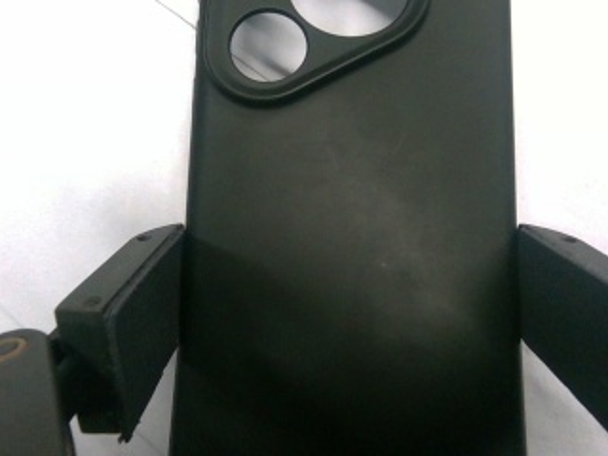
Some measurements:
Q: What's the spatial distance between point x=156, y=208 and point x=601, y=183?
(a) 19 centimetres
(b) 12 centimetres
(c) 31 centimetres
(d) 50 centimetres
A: b
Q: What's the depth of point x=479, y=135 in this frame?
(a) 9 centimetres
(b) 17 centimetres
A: a
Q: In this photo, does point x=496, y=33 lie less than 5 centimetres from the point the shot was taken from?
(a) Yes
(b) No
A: b
